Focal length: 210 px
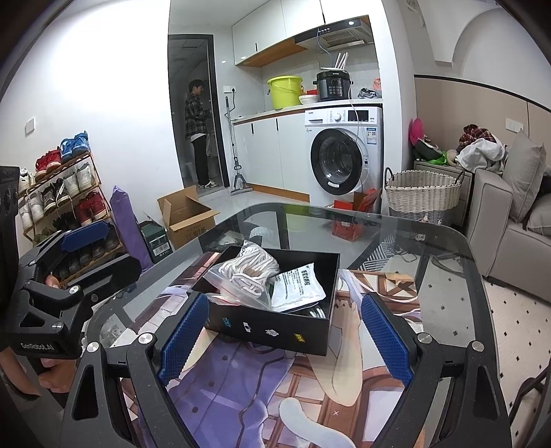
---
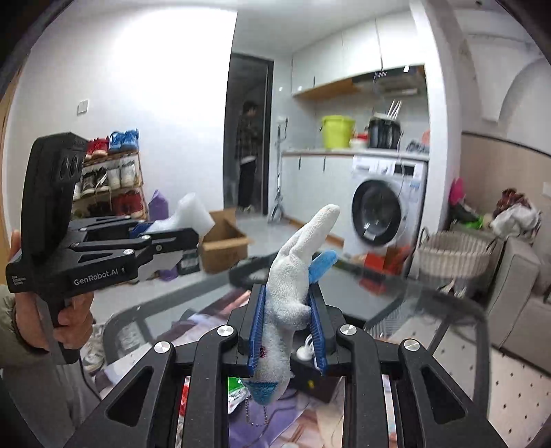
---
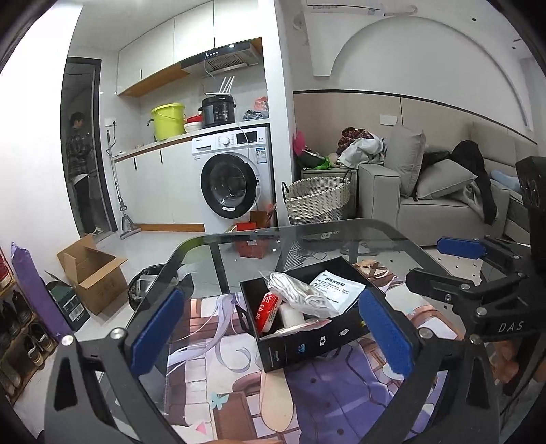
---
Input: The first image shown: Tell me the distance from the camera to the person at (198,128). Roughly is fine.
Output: 8 ft
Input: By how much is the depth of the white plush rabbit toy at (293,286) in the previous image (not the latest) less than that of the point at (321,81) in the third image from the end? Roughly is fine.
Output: 4 ft
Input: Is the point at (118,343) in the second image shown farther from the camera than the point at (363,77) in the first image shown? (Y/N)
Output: N
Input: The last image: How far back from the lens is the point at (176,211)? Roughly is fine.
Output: 6 ft
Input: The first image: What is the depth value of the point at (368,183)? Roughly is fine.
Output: 4 ft
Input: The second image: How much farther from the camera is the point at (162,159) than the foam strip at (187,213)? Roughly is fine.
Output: 4 ft
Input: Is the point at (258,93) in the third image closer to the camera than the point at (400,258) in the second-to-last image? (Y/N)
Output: N
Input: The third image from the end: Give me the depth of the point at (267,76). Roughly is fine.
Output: 7 ft
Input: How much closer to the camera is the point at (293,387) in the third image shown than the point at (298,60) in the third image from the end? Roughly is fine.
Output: 5 ft
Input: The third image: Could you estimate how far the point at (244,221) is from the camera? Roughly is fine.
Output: 5 ft
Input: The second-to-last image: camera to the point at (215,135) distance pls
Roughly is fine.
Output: 5 ft
